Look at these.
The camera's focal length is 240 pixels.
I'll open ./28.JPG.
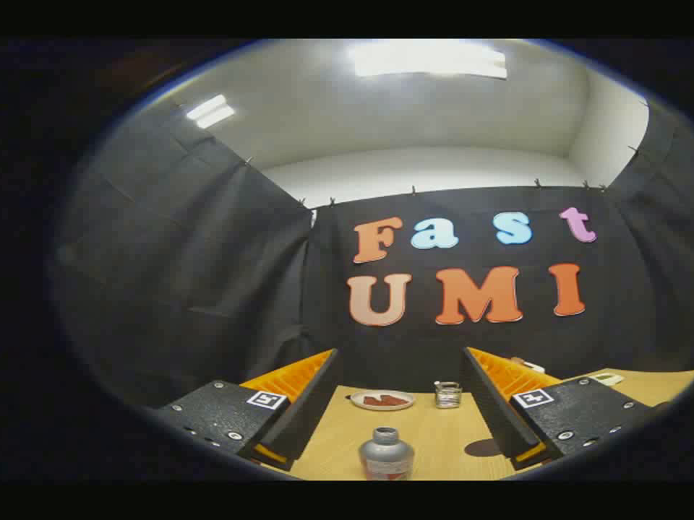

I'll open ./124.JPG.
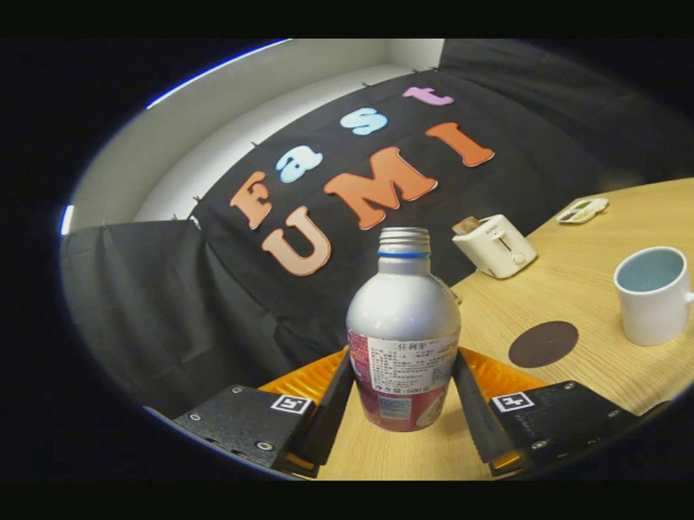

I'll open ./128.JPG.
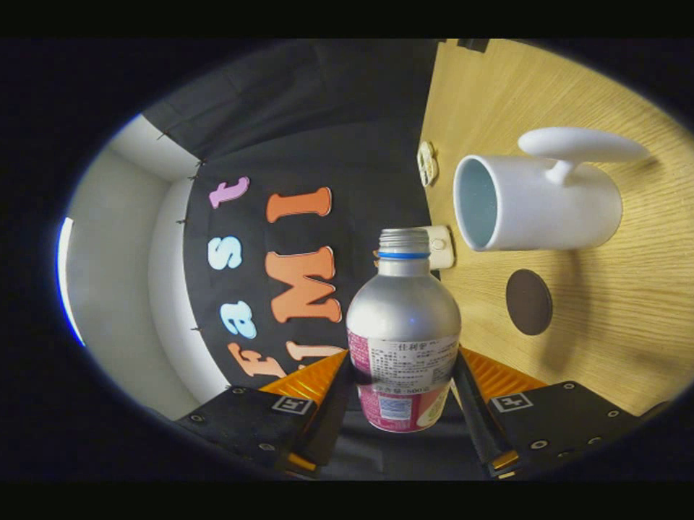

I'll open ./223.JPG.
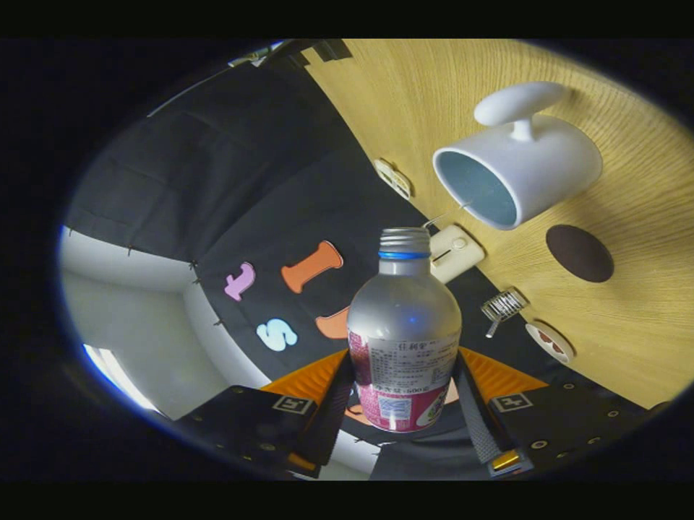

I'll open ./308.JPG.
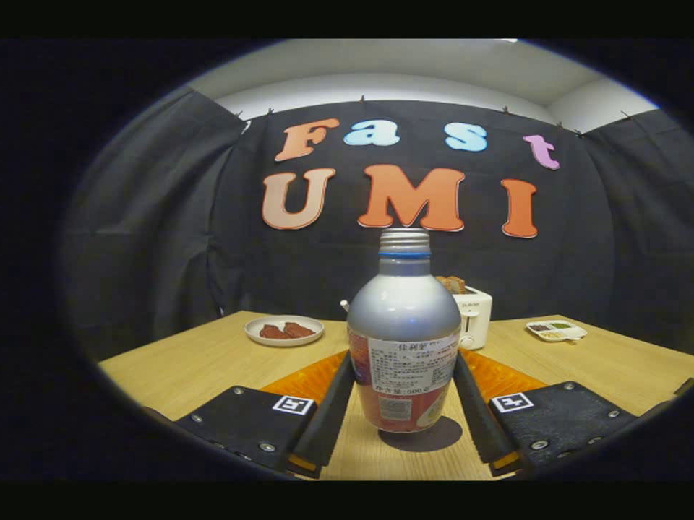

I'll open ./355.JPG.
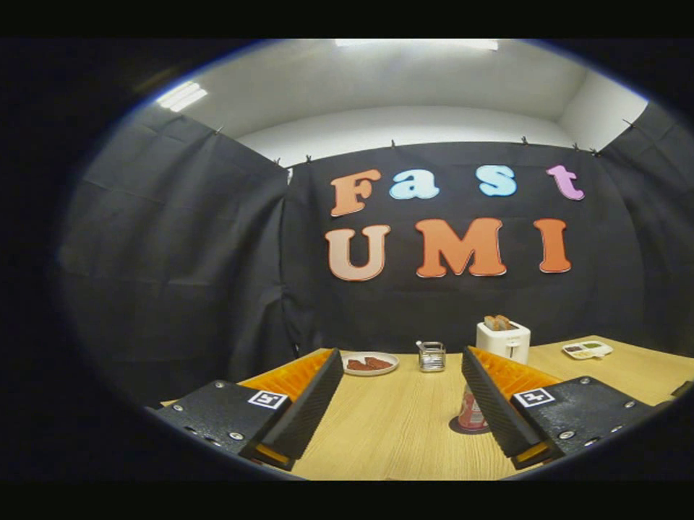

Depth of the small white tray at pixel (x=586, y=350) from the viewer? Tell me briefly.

42 centimetres or so.

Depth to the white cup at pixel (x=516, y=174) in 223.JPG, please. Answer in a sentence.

The camera is 7 centimetres from the white cup at pixel (x=516, y=174) in 223.JPG.

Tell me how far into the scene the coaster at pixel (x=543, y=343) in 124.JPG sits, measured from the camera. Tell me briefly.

19 centimetres from the camera.

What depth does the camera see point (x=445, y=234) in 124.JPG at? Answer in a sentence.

The depth is 80 centimetres.

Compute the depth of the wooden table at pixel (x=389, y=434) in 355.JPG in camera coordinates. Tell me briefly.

33 centimetres, roughly.

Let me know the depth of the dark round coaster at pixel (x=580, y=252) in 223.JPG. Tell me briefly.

15 centimetres, roughly.

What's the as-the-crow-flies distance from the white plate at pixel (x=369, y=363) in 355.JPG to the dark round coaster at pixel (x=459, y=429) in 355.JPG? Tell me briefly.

About 45 centimetres, straight-line.

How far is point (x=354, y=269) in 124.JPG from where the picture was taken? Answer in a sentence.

That's 97 centimetres.

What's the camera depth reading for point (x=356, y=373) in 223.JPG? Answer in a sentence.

It's roughly 12 centimetres from the lens.

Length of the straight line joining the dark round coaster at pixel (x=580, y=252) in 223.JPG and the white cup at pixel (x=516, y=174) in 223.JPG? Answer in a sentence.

That's roughly 18 centimetres.

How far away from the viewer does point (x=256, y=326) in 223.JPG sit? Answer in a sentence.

It's about 106 centimetres away.

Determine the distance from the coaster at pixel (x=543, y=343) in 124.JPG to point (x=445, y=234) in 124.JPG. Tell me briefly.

approx 66 centimetres

